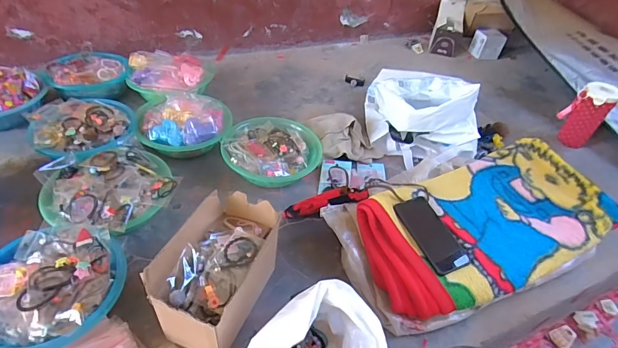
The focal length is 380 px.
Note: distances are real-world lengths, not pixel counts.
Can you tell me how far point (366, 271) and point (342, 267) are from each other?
0.06 meters

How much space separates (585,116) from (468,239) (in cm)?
72.5

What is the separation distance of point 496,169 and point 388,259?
1.269ft

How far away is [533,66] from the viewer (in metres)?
1.62

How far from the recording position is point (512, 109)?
4.549 ft

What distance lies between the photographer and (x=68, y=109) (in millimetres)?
922

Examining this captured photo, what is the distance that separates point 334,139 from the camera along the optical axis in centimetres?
101.3

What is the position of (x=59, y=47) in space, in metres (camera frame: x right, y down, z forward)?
(-0.760, -0.384, 1.149)

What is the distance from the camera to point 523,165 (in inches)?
35.21

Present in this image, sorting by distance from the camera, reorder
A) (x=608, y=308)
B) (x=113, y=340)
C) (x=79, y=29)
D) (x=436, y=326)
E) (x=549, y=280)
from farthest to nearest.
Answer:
1. (x=79, y=29)
2. (x=608, y=308)
3. (x=549, y=280)
4. (x=436, y=326)
5. (x=113, y=340)

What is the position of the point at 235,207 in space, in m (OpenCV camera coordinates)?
(-0.129, 0.058, 0.661)

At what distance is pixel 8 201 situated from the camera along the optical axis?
81.3 cm

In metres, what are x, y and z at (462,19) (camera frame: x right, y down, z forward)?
(0.669, -0.671, 1.644)

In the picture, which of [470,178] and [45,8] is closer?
[470,178]

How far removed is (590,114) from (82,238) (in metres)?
1.36

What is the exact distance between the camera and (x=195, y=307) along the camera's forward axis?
0.56 meters

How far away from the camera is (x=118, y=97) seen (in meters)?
1.09

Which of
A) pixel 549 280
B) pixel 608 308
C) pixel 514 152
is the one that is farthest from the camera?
pixel 608 308

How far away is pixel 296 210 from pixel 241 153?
0.687 ft

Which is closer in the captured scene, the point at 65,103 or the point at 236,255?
the point at 236,255

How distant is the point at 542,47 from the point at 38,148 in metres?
1.65

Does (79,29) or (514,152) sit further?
(79,29)

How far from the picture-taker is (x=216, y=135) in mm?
935
